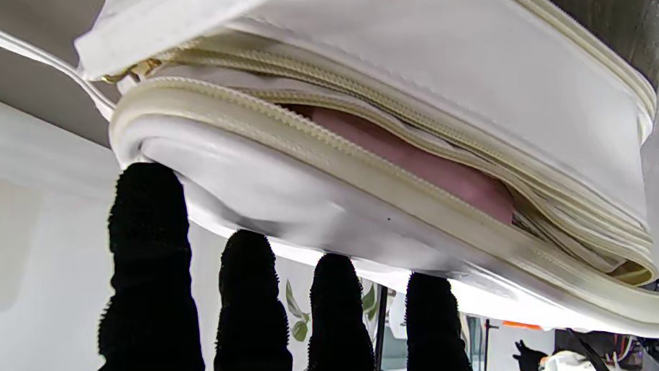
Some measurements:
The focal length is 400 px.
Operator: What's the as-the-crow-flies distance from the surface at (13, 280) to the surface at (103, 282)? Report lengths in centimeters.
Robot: about 8.7 cm
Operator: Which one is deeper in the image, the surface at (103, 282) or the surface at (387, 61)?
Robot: the surface at (103, 282)
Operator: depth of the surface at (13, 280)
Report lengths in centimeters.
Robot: about 35.5 cm
